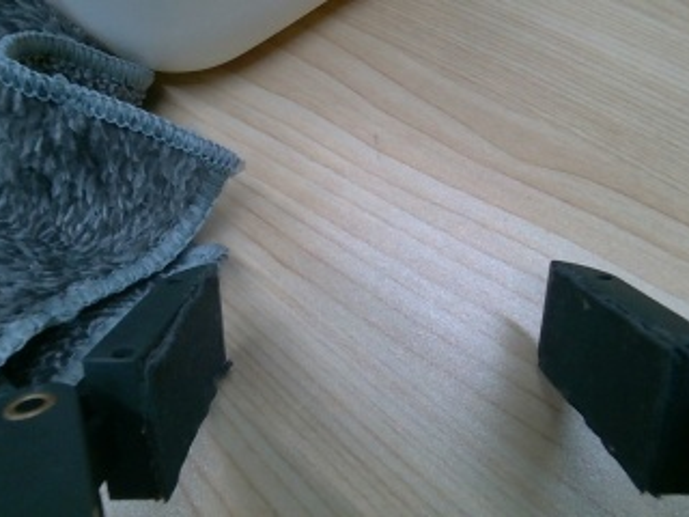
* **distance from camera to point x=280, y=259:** 5.2 inches
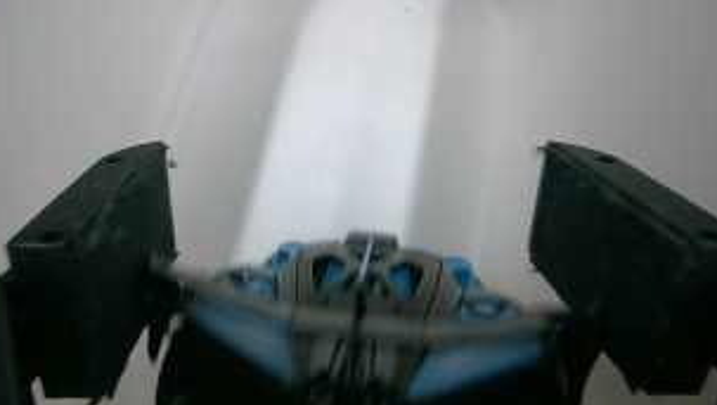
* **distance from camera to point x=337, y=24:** 10.8 inches
